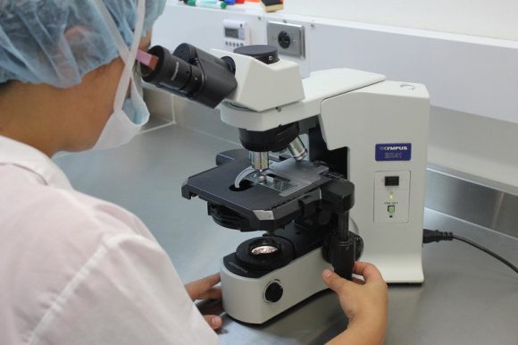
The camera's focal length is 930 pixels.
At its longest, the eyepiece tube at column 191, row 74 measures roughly 13 cm.
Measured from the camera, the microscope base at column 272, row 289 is 140 cm away.
